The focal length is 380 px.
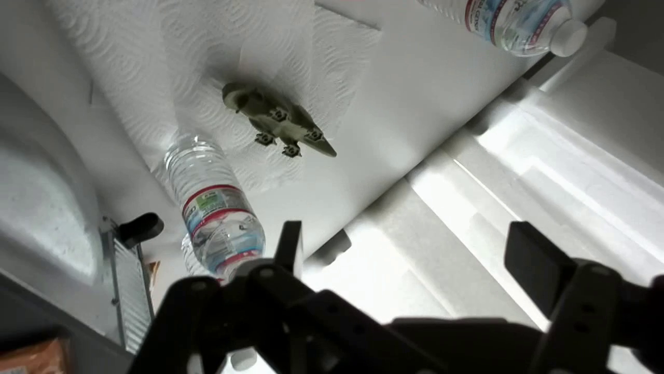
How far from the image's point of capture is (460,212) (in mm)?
612

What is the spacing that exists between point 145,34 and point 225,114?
120mm

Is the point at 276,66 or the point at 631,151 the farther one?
the point at 631,151

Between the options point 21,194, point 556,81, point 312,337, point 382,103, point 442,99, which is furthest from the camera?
point 556,81

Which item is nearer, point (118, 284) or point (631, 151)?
point (118, 284)

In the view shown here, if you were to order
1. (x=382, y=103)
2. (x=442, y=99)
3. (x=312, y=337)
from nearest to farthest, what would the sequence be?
1. (x=312, y=337)
2. (x=382, y=103)
3. (x=442, y=99)

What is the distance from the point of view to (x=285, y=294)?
10.2 centimetres

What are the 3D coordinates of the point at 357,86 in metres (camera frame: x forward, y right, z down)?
(0.484, 0.029, -0.131)

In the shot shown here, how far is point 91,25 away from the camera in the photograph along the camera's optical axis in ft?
0.917

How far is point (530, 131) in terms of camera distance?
60.8 centimetres

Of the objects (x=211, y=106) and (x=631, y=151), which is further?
(x=631, y=151)

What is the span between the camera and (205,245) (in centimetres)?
33.8

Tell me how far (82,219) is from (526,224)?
0.279 metres

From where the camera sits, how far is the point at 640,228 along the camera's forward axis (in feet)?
1.689

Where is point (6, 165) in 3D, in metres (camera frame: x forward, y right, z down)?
(0.215, -0.185, -0.013)

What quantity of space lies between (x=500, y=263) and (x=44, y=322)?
0.543 metres

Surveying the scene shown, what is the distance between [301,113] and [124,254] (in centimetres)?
24.2

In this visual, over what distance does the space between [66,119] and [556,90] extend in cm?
66.7

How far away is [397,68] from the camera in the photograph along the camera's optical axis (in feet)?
1.623

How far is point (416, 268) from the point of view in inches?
24.24

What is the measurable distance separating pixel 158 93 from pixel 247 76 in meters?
0.088

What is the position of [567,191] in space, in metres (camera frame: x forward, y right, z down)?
(0.561, 0.343, 0.003)

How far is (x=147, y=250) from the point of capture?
19.77 inches
